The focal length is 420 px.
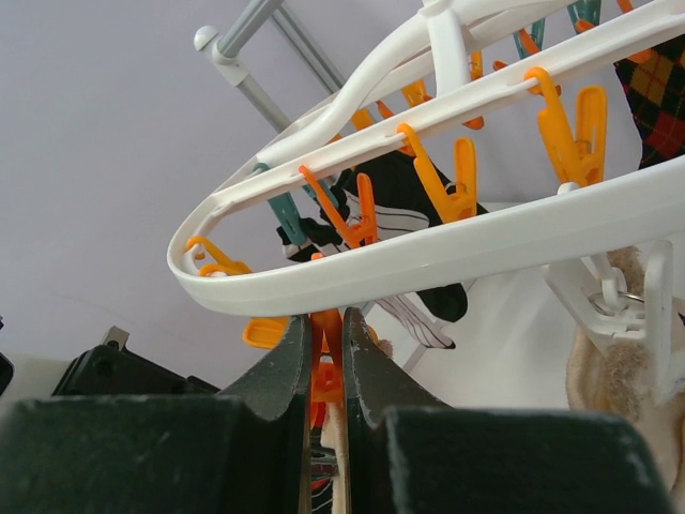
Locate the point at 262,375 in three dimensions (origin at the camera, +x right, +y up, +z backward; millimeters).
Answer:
(-17, -24, -88)

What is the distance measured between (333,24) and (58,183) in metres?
0.51

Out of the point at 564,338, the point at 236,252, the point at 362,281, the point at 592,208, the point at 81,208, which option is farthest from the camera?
the point at 236,252

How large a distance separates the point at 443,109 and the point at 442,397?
1.527ft

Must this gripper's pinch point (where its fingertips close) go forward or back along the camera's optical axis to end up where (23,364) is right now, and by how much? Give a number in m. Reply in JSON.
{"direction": "forward", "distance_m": 0.079}

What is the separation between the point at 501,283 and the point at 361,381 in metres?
0.61

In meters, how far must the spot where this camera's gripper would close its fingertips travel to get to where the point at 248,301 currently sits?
0.03

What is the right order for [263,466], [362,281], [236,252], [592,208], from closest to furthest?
[263,466]
[592,208]
[362,281]
[236,252]

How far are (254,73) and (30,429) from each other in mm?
808

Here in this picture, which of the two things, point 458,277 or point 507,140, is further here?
point 507,140

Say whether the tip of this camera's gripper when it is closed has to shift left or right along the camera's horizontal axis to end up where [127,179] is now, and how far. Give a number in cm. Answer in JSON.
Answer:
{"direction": "left", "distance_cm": 34.0}

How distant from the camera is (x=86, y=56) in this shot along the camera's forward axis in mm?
618

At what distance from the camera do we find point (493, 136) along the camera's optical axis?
68.4cm

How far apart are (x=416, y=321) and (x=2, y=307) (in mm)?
605

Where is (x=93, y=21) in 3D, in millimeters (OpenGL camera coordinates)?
(-371, 356, -618)

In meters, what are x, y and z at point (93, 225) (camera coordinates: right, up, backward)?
(-0.389, 0.055, -0.651)

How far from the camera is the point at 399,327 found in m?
0.73

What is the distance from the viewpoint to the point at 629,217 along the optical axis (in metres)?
0.11

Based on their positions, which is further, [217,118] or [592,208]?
[217,118]

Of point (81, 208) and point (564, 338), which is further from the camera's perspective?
point (81, 208)

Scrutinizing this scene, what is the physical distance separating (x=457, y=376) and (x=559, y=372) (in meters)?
0.14

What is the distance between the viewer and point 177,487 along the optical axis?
30 mm

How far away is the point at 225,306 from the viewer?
0.520ft

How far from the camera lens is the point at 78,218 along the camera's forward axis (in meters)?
0.64

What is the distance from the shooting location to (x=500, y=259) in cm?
11.9

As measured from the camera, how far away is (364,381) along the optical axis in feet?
0.28

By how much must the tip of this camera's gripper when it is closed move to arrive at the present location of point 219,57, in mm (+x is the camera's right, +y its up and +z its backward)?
(-123, 231, -283)
